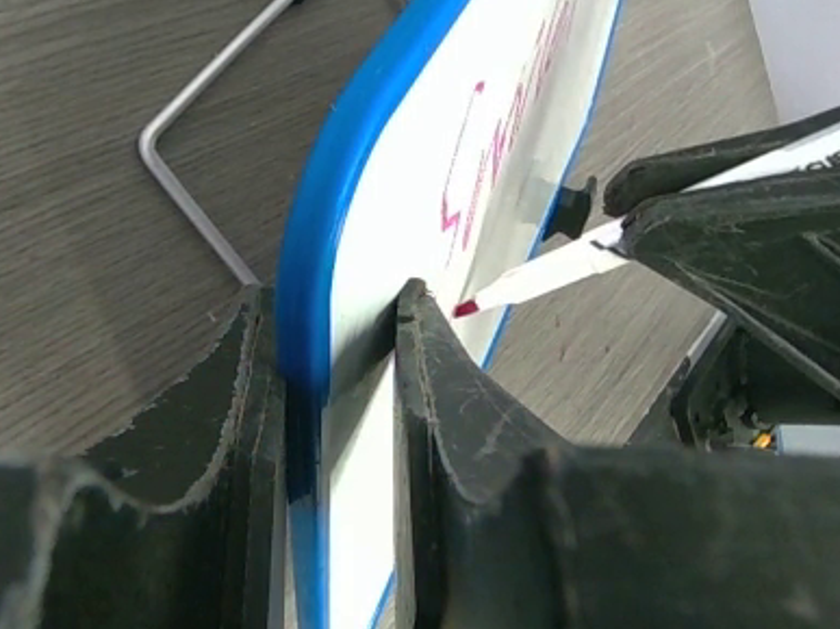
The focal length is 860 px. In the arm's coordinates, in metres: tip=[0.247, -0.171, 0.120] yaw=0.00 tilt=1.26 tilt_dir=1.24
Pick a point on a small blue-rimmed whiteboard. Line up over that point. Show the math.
Small blue-rimmed whiteboard: pixel (448, 144)
Spot straight below the gripper: (46, 346)
Error right in the image ≈ 0.001 m
Error up in the image ≈ 0.025 m
Image right, in the arm's axes = (cos(yaw), sin(yaw)) = (cos(0.00), sin(0.00)) = (1.000, 0.000)
Image up, in the arm's axes = (-sin(yaw), cos(yaw)) = (0.000, 1.000)
Move = error right · image right + error up · image up = 0.001 · (1.000, 0.000) + 0.025 · (0.000, 1.000) = (0.001, 0.025) m
Goal = tip + move = (0.247, -0.171) + (0.001, 0.025) = (0.248, -0.146) m
Length of the move = √(0.001² + 0.025²) = 0.025 m
Lined up to begin with (within 0.02 m)? 0.025 ≥ 0.02, so no
